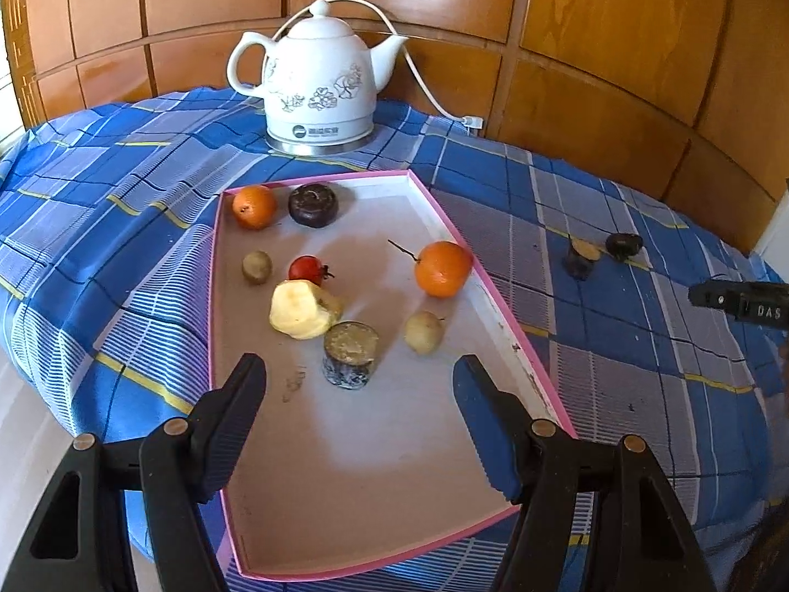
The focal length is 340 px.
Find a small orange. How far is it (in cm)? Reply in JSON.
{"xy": [255, 204], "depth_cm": 27.6}
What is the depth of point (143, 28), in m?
0.52
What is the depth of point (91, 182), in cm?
37.3
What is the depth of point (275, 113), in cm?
38.5
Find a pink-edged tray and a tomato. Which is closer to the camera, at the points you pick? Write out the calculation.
Pink-edged tray: at (344, 482), depth ≈ 15.7 cm
Tomato: at (304, 268), depth ≈ 23.7 cm
Compare the depths: 15.7 < 23.7
Answer: pink-edged tray
